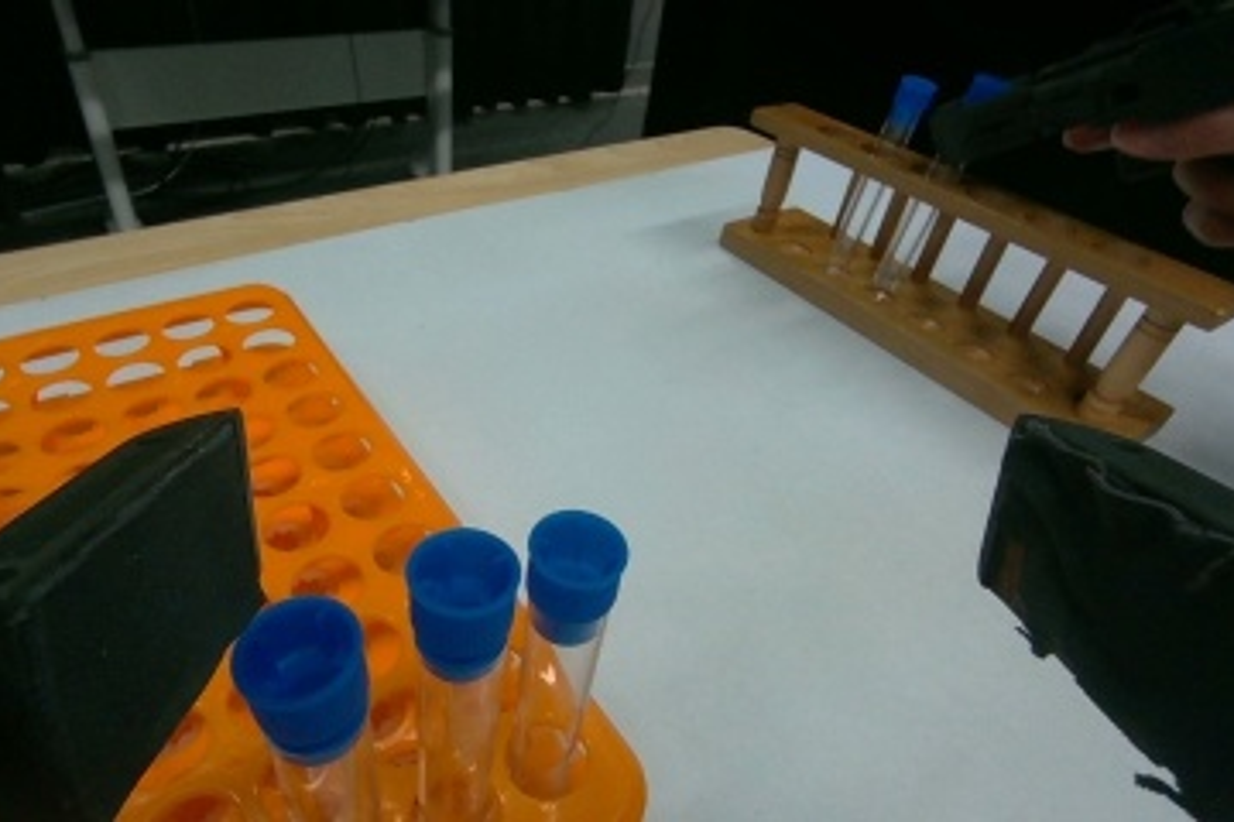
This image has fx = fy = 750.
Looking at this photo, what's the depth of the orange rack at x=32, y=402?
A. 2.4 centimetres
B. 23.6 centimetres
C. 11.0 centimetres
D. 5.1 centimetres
B
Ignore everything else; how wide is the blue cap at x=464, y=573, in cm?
1.4 centimetres.
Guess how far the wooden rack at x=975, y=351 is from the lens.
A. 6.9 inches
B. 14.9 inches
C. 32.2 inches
B
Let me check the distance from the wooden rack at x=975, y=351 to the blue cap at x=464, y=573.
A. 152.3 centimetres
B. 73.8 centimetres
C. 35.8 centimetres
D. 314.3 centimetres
C
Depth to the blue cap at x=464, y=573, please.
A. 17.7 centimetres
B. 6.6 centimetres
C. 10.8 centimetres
C
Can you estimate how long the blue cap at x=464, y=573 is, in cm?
2.2 centimetres.
